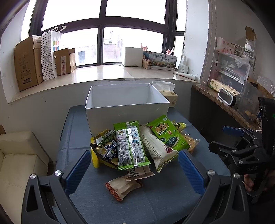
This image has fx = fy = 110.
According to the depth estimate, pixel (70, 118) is 0.433 m from the camera.
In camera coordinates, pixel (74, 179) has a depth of 0.068 m.
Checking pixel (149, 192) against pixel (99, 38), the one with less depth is pixel (149, 192).
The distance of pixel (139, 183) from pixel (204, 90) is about 0.688 m.
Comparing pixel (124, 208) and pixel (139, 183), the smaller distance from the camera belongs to pixel (124, 208).
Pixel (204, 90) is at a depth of 0.596 m.
